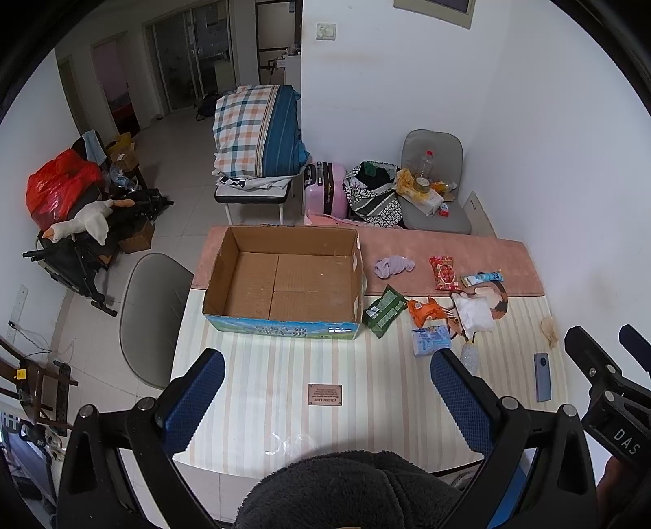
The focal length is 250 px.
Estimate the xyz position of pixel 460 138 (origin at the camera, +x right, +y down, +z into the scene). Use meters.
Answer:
(0.763, -0.790, 1.125)

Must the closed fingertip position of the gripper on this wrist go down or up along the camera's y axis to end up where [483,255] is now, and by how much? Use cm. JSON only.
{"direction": "up", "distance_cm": 10.8}

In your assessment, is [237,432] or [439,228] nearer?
[237,432]

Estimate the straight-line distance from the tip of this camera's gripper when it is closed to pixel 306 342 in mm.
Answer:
455

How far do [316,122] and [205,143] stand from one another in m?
2.02

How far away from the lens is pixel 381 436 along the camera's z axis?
1.488 feet

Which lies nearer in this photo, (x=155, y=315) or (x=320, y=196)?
(x=155, y=315)

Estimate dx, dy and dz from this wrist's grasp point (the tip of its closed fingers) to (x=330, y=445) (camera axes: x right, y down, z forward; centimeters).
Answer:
(0.8, 32.4, 31.3)

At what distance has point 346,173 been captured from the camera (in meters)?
1.30

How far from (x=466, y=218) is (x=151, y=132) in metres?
4.43

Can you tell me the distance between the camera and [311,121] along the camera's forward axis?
1155mm

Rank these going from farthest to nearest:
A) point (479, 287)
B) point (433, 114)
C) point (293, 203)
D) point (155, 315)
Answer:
point (293, 203) → point (433, 114) → point (479, 287) → point (155, 315)

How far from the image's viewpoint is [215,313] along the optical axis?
0.53m

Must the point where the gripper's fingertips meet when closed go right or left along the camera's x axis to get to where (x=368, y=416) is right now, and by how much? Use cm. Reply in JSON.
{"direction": "right", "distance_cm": 9.0}

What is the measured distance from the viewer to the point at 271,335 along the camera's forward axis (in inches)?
22.44

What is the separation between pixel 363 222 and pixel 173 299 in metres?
0.99

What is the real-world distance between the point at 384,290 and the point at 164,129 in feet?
13.76

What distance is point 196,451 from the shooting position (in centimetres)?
40.8

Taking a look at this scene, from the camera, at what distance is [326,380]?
0.52m

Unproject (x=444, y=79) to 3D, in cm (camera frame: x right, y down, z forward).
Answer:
(58.7, -98.1, 85.0)

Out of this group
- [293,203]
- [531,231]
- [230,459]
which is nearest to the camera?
[230,459]

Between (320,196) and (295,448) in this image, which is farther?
(320,196)

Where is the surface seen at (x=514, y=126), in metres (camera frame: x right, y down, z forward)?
(0.840, -0.673, 0.723)

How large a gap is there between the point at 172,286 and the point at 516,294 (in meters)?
1.08

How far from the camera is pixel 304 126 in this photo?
1183mm

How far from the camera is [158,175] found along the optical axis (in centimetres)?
208.8

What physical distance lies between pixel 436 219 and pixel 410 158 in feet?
1.24
